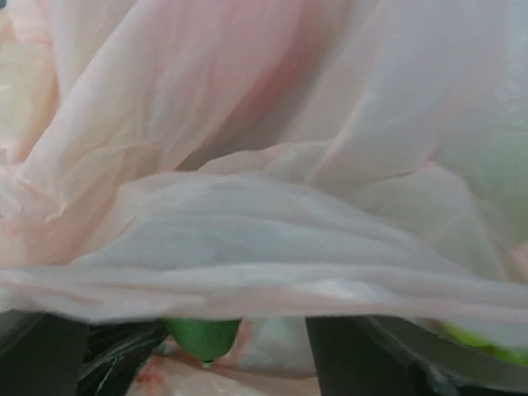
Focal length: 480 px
> Test item: indicate whether the plastic bag at <384, 132> is located left or right of the gripper.
right
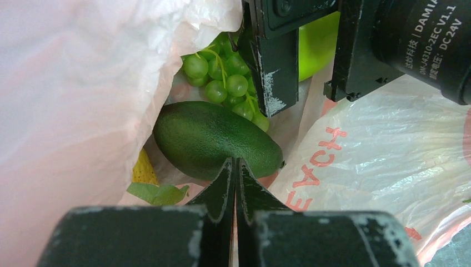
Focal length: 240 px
> Test item: indicate whether the plastic bag at <94, 116> is located left or right of the gripper.
left
